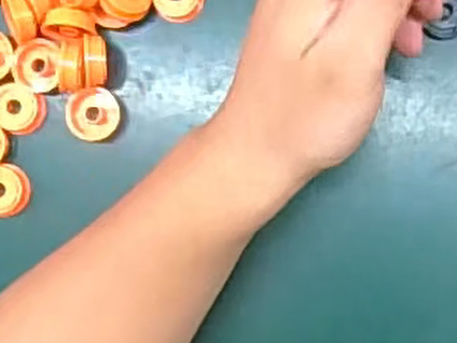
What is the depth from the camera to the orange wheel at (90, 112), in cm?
40.3
